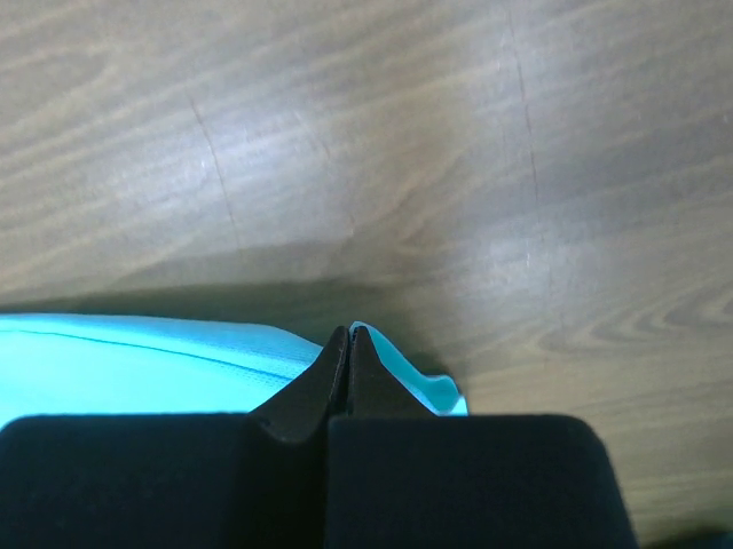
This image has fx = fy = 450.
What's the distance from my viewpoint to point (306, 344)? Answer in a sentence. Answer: The depth of point (306, 344) is 195 mm.
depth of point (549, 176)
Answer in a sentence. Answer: The estimated depth of point (549, 176) from the camera is 167 mm.
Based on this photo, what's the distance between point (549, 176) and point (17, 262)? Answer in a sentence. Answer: The real-world distance between point (549, 176) and point (17, 262) is approximately 235 mm.
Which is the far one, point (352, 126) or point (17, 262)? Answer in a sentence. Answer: Of point (352, 126) and point (17, 262), the one sitting further away is point (17, 262).
